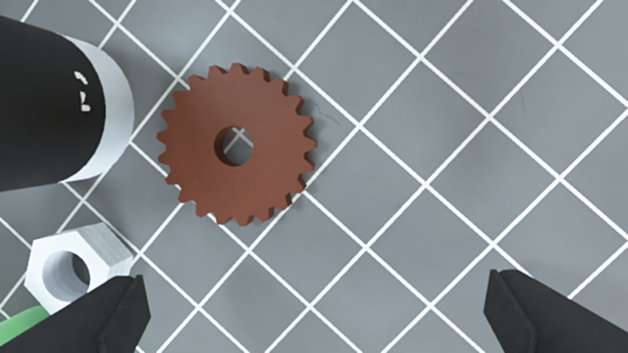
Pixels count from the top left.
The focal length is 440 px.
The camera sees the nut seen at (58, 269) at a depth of 142 millimeters.
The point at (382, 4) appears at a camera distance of 126 millimeters.
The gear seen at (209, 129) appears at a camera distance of 129 millimeters.
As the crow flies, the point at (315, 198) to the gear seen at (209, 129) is 38 millimeters.
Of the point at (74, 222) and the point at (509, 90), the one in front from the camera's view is the point at (509, 90).
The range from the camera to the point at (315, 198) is 134 millimeters.
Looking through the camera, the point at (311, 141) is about 125 millimeters away.
